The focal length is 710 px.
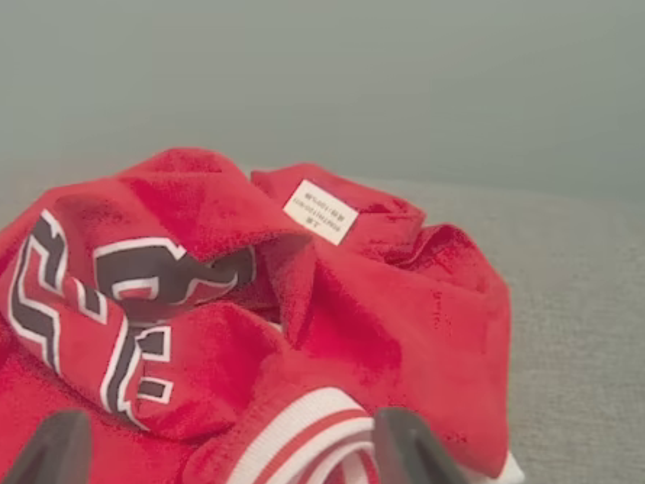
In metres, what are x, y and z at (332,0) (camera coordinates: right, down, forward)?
(0.007, -0.196, 0.639)

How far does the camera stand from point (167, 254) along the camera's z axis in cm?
21.7

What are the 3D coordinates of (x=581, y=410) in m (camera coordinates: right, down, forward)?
(0.089, 0.058, 0.247)

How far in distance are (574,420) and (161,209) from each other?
0.509 feet

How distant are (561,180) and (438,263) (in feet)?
1.402

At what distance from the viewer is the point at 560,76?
0.655 m

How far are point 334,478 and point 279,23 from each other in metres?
0.531

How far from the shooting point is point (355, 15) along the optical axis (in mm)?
642

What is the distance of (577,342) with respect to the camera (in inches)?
10.99

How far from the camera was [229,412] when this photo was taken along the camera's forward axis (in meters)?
0.193

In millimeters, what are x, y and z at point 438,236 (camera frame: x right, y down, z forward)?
(50, -1, 321)

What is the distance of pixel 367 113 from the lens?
686 millimetres

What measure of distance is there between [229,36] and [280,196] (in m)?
0.413

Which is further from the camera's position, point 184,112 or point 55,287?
point 184,112

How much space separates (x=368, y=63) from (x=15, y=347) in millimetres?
496

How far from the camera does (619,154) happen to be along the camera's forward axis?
687mm

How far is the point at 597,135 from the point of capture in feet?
2.226

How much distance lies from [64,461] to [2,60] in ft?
2.244

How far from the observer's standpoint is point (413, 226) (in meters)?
0.305
